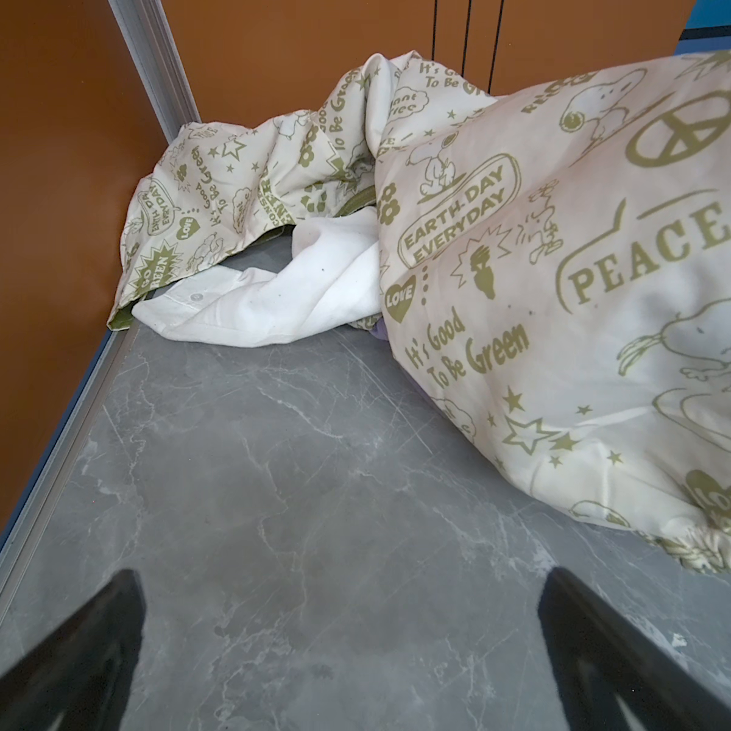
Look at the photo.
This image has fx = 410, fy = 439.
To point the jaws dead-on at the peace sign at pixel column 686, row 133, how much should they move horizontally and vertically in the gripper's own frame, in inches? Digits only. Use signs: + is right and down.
(4.7, -3.5)
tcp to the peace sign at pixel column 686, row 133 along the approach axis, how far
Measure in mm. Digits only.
97
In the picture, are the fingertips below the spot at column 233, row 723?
no
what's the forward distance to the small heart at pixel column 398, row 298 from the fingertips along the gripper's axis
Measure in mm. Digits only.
170
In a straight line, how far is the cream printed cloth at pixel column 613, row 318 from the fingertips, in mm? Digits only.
136
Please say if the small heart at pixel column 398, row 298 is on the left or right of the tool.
right
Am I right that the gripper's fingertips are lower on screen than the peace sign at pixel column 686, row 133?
yes
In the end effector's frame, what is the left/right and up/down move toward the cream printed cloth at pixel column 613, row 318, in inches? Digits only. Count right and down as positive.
(4.0, -1.2)
